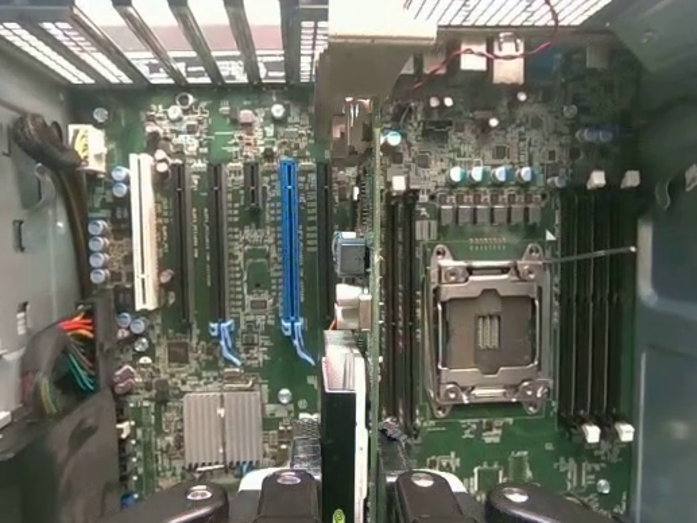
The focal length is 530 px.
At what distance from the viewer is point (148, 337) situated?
0.301m

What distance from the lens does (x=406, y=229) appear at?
30.8cm

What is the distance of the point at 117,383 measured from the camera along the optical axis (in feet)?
0.958

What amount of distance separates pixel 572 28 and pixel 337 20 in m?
0.217

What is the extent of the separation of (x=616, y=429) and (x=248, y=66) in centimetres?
29.1

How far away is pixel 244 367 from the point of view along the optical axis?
1.008ft

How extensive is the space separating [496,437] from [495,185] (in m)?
0.152

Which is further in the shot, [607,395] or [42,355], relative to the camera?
[607,395]

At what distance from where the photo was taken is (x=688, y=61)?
25.5 cm

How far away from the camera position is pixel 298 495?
0.101 meters

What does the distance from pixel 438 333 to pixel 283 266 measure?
98 millimetres

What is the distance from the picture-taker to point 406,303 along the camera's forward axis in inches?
12.22

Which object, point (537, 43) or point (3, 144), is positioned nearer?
point (3, 144)

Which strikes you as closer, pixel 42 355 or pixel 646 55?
pixel 42 355

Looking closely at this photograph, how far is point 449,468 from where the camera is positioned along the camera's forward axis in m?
0.322

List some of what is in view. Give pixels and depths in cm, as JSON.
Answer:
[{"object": "gpu", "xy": [347, 476], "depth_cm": 11.9}, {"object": "mobo", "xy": [248, 282], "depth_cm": 30.5}]

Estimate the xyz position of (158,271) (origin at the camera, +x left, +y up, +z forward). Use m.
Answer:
(0.109, -0.006, 0.299)

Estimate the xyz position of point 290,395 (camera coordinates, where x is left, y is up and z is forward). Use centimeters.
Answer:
(3.4, -7.9, 30.9)
